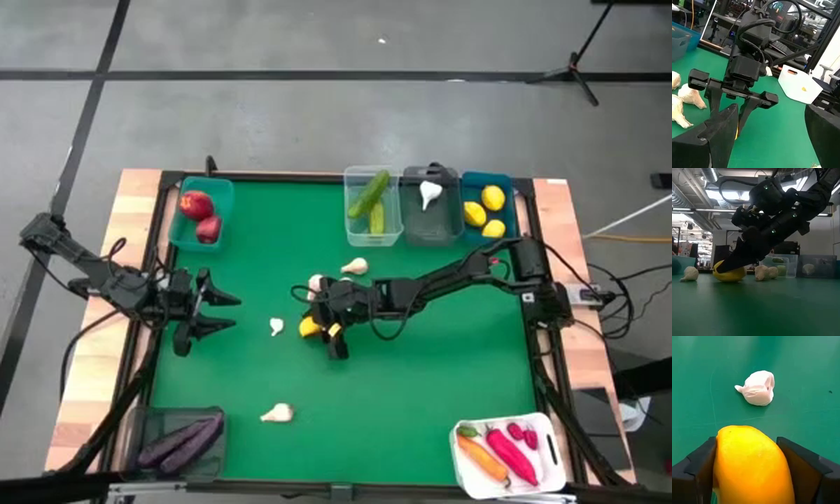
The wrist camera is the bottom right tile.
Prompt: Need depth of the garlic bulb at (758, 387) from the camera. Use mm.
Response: 147 millimeters.

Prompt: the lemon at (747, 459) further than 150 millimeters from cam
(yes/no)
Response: No.

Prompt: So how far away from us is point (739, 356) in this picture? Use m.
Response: 0.203 meters.

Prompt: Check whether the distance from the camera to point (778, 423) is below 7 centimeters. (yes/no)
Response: No.

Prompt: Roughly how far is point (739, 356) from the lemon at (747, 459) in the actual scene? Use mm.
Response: 162 millimeters.

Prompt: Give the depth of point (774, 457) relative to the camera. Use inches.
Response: 3.4 inches.

